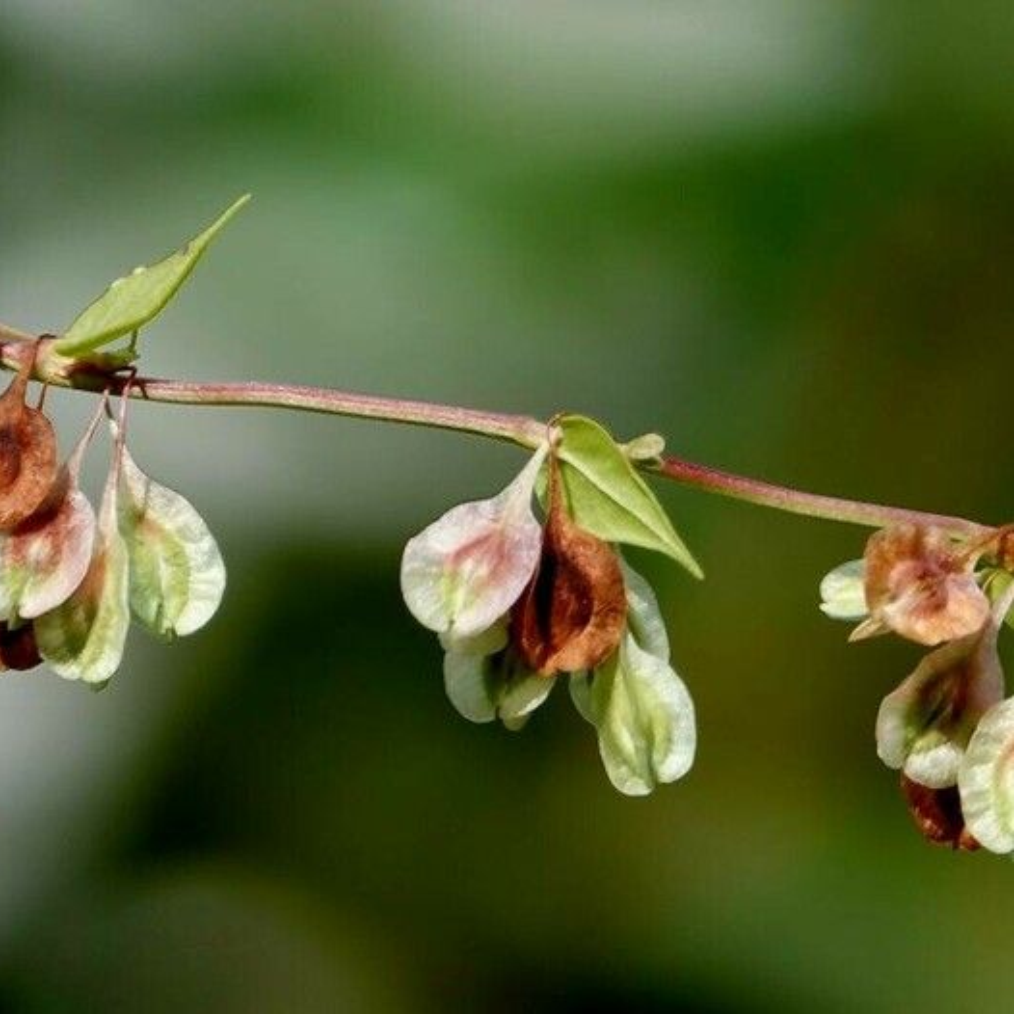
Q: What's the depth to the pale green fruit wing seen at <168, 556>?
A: 186 mm
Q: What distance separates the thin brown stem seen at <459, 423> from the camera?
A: 171 mm
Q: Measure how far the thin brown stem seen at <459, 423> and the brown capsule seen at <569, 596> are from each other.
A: 16 mm
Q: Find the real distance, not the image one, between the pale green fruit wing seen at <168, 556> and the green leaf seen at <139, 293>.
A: 17 mm
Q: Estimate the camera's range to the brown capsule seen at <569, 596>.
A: 183 mm
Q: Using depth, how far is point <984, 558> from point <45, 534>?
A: 49 mm
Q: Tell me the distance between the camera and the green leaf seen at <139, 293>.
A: 174 mm
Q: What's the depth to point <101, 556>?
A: 186 mm
